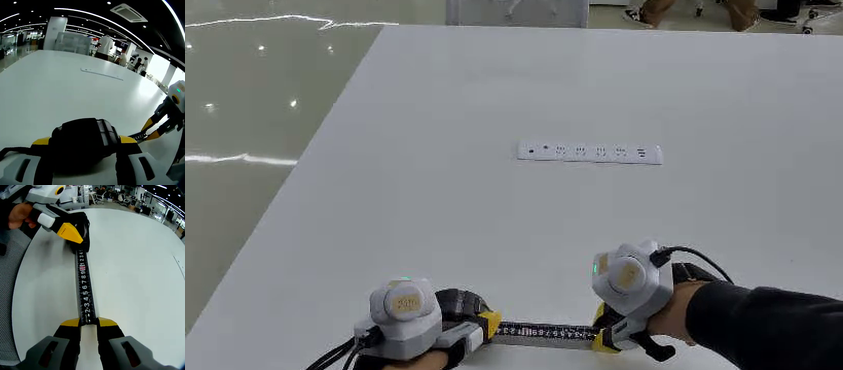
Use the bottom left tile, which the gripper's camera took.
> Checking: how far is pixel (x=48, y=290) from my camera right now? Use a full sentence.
Seen from the camera, pixel (x=48, y=290) lies at a depth of 14.3 cm.
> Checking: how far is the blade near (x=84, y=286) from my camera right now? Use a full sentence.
Seen from the camera, the blade near (x=84, y=286) lies at a depth of 13.7 cm.
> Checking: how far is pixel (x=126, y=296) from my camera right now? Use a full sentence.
Seen from the camera, pixel (x=126, y=296) lies at a depth of 14.1 cm.
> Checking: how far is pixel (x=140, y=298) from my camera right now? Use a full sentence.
Seen from the camera, pixel (x=140, y=298) lies at a depth of 13.9 cm.
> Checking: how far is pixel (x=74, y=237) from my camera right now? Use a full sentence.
Seen from the camera, pixel (x=74, y=237) lies at a depth of 13.3 cm.
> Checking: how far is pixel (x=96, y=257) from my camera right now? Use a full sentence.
Seen from the camera, pixel (x=96, y=257) lies at a depth of 18.1 cm.
